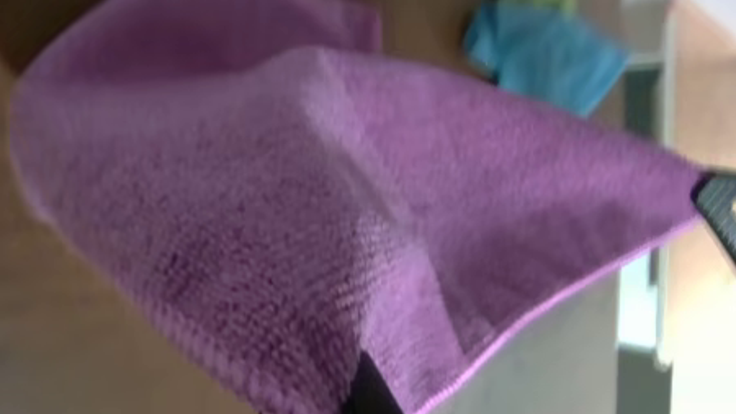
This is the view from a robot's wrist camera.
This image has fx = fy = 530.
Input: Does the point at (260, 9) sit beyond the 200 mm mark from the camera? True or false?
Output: true
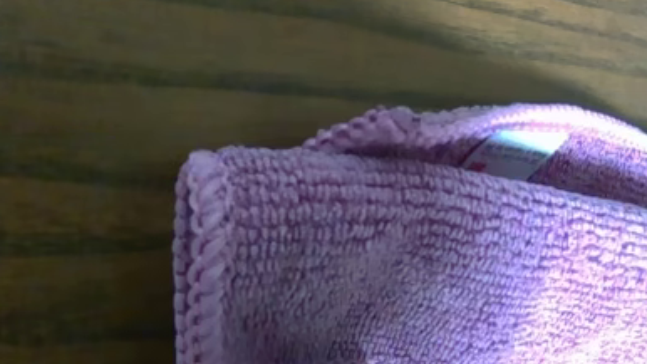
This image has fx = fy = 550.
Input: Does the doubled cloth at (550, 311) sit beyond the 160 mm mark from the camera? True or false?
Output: false
